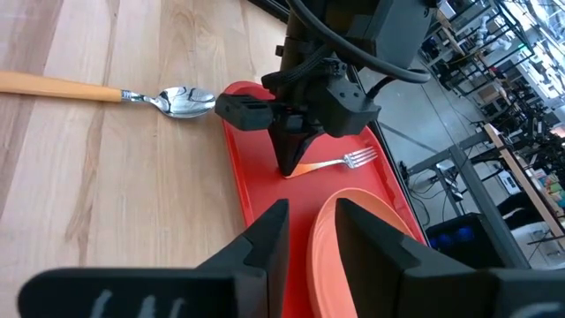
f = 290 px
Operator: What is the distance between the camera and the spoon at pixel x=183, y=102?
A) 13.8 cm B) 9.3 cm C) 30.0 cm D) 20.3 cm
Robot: C) 30.0 cm
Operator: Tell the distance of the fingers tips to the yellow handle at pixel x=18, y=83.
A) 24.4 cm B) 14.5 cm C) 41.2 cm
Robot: A) 24.4 cm
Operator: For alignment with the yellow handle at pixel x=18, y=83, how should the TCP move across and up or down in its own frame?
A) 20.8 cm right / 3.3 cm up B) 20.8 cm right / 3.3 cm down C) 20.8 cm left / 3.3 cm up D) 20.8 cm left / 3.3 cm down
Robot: C) 20.8 cm left / 3.3 cm up
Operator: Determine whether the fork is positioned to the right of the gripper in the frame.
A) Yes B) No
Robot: A) Yes
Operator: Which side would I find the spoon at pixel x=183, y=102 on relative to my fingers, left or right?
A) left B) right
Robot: A) left
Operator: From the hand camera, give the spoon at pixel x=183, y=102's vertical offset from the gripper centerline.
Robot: 0.6 cm up
